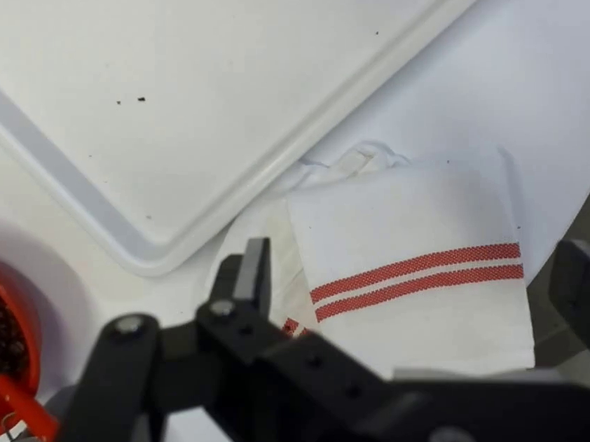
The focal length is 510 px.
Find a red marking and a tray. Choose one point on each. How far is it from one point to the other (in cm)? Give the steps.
Red marking: at (447, 279), depth ~ 36.1 cm
Tray: at (158, 68), depth ~ 35.4 cm
Gap across the image ~ 24.8 cm
Depth gap = 36.1 - 35.4 = 0.7 cm
Distance = sqrt(gap across the image**2 + depth gap**2) = sqrt(24.8**2 + 0.7**2) = 24.8 cm
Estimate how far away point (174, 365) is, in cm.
10.8
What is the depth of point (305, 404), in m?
0.086
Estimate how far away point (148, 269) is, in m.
0.374
